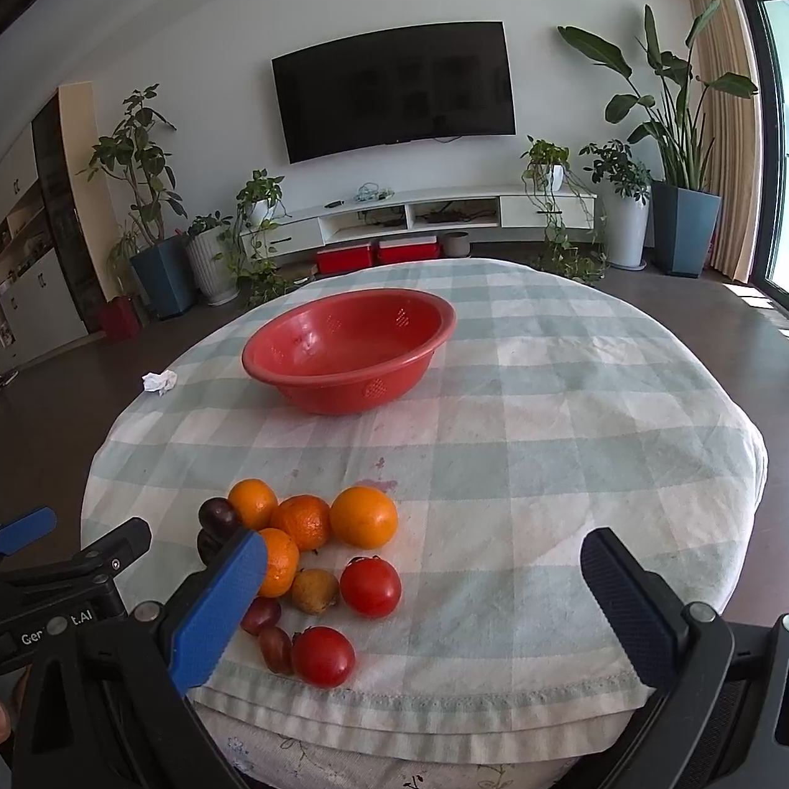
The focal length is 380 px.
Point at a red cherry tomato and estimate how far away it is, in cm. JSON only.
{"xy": [371, 584], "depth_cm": 17.9}
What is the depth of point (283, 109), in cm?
158.7
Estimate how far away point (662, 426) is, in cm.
26.7
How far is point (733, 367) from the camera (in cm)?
111.0
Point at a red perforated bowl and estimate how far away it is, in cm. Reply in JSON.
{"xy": [344, 354], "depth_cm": 40.5}
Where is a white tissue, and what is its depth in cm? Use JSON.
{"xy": [153, 382], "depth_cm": 39.3}
